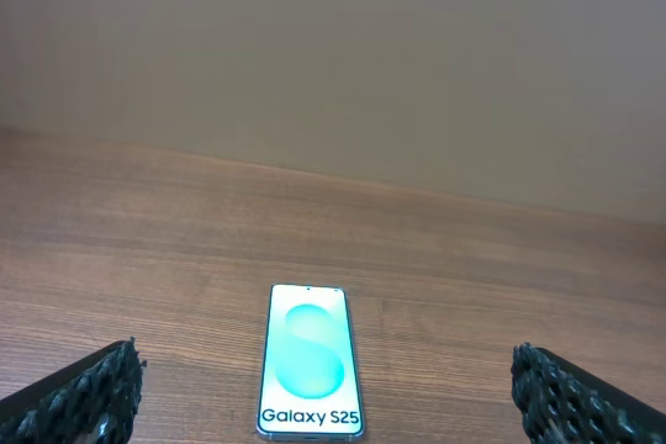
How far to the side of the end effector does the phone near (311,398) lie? 1.6 centimetres to the left
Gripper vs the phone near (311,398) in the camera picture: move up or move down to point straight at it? down
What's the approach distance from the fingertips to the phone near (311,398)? about 12.1 centimetres
